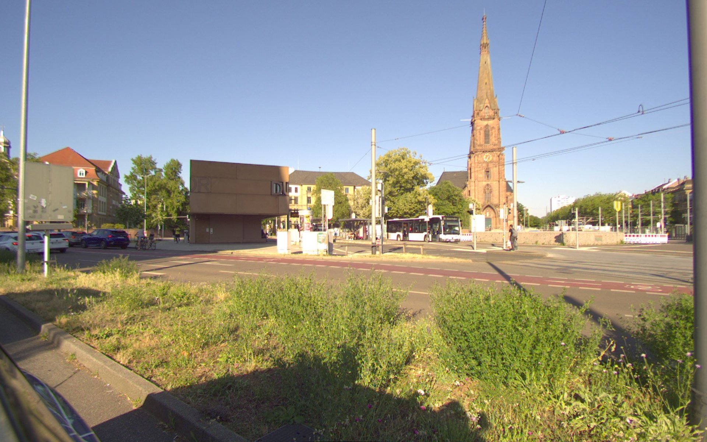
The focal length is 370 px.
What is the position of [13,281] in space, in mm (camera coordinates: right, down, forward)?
(-8710, 1551, 9562)

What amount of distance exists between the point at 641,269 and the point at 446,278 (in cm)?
908

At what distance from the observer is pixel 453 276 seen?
11.9m

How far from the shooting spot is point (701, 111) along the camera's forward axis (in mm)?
2415

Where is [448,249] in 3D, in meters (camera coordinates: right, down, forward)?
(8.02, 2.34, 29.43)

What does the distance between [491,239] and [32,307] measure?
44760 millimetres

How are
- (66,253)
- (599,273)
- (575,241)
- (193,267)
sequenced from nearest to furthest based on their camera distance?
(599,273), (193,267), (66,253), (575,241)

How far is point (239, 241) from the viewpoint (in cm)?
3808

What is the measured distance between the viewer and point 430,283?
410 inches

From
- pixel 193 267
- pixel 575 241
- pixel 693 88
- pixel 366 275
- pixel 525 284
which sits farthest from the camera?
pixel 575 241

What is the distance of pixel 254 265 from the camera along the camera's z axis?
15.9 m

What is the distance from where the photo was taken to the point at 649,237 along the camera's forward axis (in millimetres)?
40645

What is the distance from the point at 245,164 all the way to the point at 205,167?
3537 millimetres

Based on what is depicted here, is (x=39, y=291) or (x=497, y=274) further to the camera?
(x=497, y=274)

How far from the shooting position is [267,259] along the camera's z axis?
18420mm

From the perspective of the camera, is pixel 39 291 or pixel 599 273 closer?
pixel 39 291

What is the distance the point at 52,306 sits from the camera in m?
6.58

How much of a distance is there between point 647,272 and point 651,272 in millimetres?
143

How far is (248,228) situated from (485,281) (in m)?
31.7

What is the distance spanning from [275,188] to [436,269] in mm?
25438

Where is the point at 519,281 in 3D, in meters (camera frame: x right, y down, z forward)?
(5.02, 1.76, 10.78)

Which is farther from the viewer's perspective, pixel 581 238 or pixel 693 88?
pixel 581 238

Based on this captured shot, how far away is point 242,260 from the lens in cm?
1827
